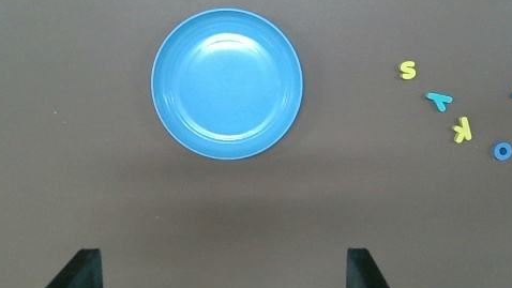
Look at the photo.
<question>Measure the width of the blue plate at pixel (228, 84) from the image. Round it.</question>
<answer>20 cm.</answer>
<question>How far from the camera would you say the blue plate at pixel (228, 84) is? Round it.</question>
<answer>56 cm.</answer>
